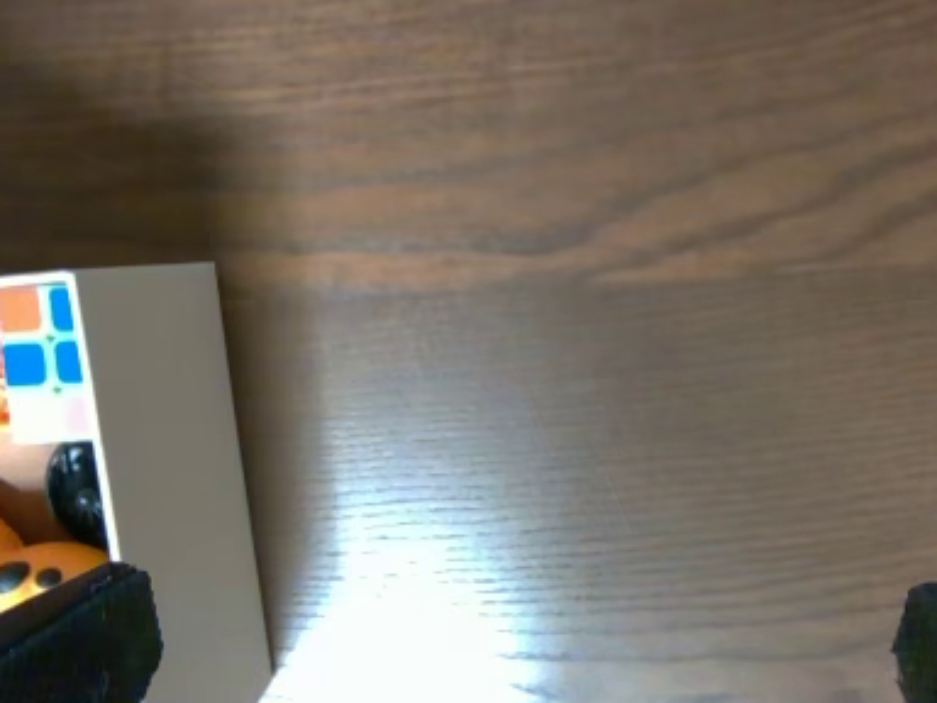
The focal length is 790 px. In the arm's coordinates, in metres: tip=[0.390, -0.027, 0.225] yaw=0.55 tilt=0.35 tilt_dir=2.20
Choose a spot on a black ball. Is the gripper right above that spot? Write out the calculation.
Black ball: pixel (74, 472)
Where the gripper would land: (540, 386)
Error right in the picture ≈ -0.184 m
Error up in the picture ≈ -0.032 m
Picture right, in the arm's axes = (cos(yaw), sin(yaw)) = (cos(0.55), sin(0.55)) = (0.853, 0.523)
Picture up, in the arm's axes = (-sin(yaw), cos(yaw)) = (-0.523, 0.853)
Move = error right × picture right + error up × picture up = -0.184 × (0.853, 0.523) + (-0.032) × (-0.523, 0.853) = (-0.140, -0.124) m
Target = tip + move = (0.390, -0.027) + (-0.140, -0.124) = (0.250, -0.151) m
Length of the move = √((-0.140)² + (-0.124)²) = 0.187 m
Lined up (within 0.02 m)? 0.187 ≥ 0.02, so no
